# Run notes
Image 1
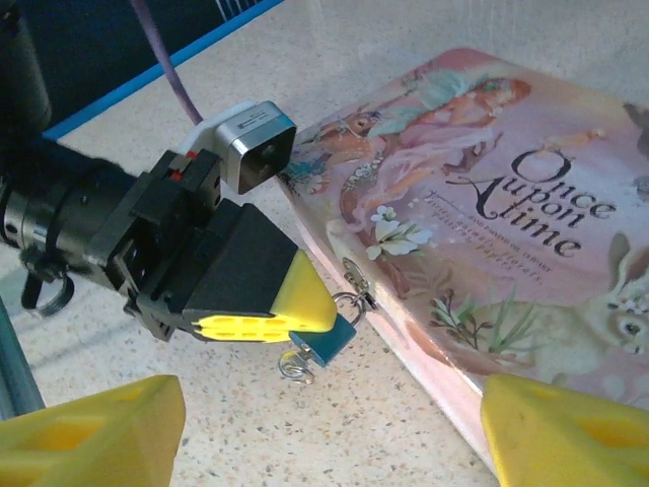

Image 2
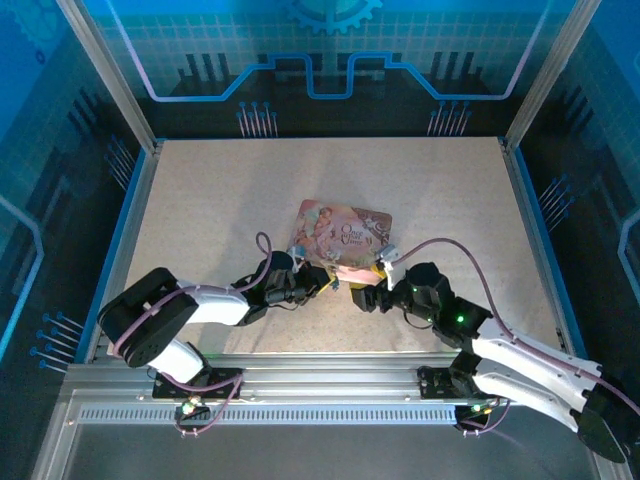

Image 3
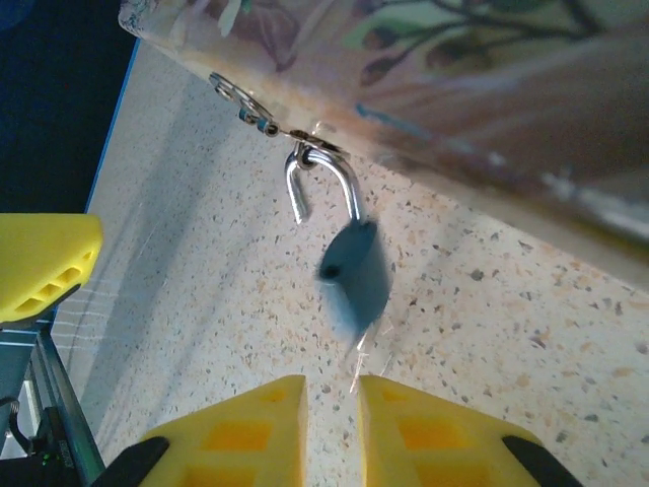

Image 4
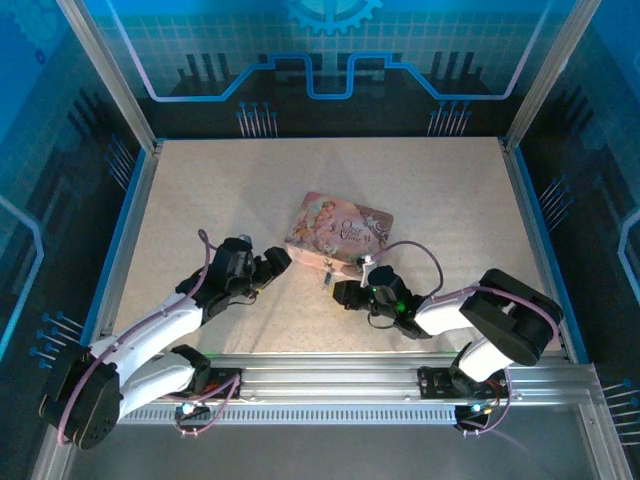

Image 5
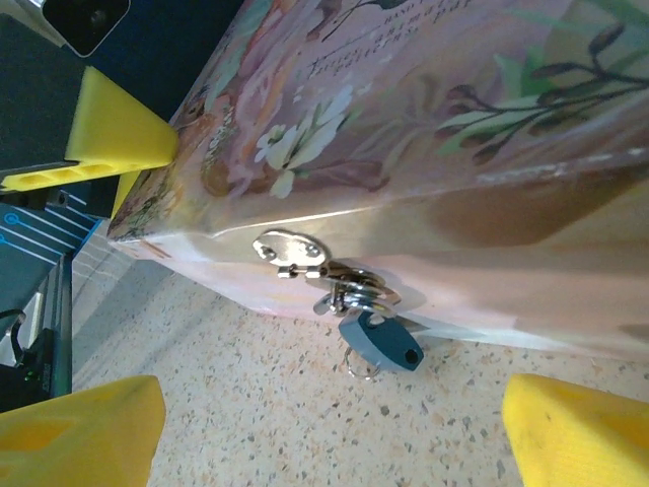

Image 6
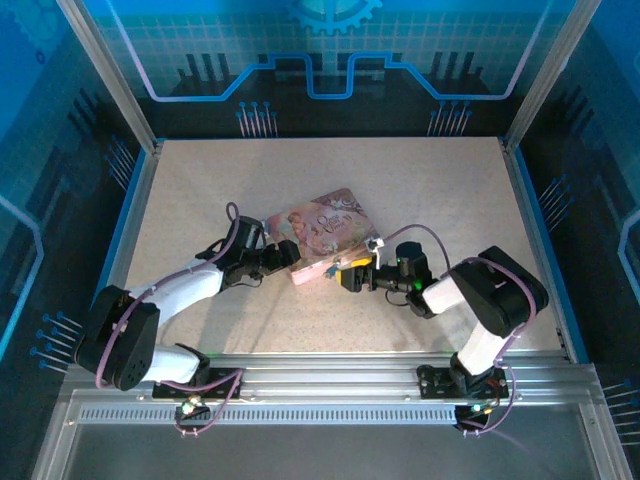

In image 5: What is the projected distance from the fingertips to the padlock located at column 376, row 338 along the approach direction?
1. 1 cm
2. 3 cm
2
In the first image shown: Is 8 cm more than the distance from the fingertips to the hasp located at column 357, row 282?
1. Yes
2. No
2
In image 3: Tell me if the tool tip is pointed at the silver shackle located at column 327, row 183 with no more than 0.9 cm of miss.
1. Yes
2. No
2
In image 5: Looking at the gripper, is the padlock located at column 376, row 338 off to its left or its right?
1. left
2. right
2
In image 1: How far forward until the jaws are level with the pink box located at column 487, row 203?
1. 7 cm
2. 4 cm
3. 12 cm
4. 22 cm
3
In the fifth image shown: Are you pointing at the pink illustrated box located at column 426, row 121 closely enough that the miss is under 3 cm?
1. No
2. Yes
1
